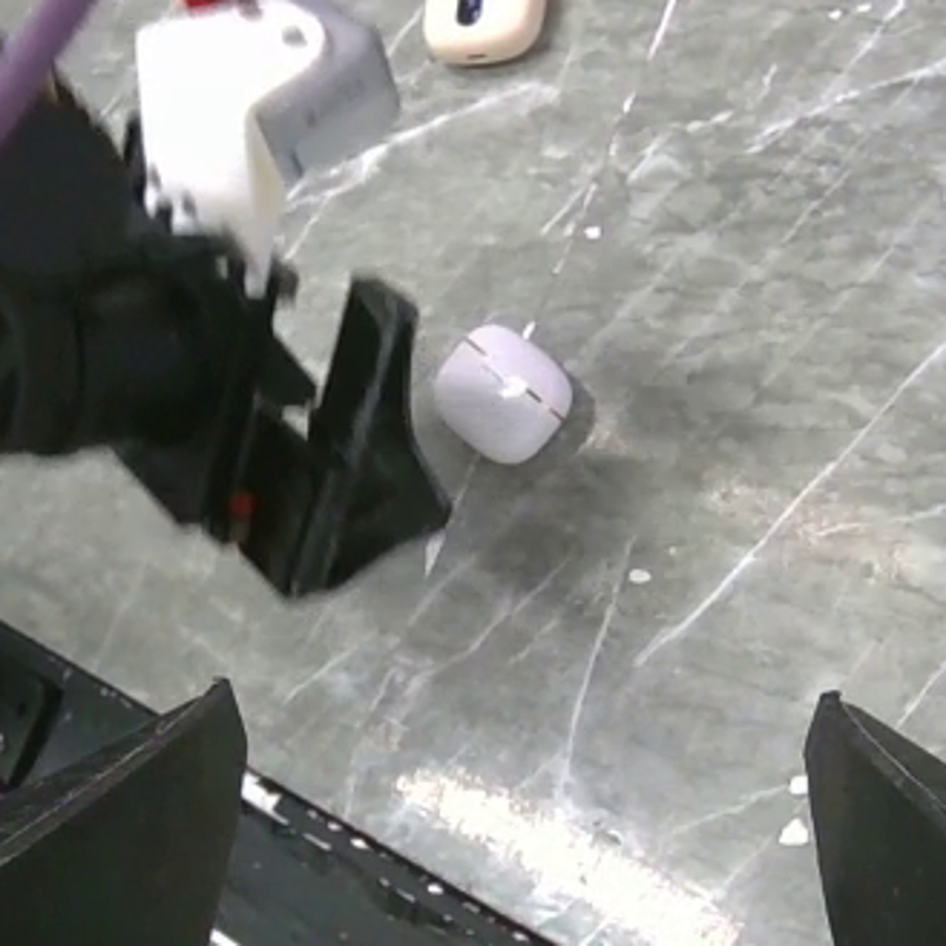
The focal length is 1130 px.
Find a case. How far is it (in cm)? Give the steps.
Pixel: (501, 392)
Edge pixels: (463, 441), (540, 348)
Size in the image = sqrt((540 - 463)**2 + (441 - 348)**2) = 121 px
True size ~ 4.8 cm
Depth = focal length * true size / size in the image = 1130 * 4.8 / 121 = 44.8 cm
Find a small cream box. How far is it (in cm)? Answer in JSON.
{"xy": [484, 7], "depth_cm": 46.5}
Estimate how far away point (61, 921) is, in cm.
9.7
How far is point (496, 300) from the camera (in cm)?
46.3
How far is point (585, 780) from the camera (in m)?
0.410
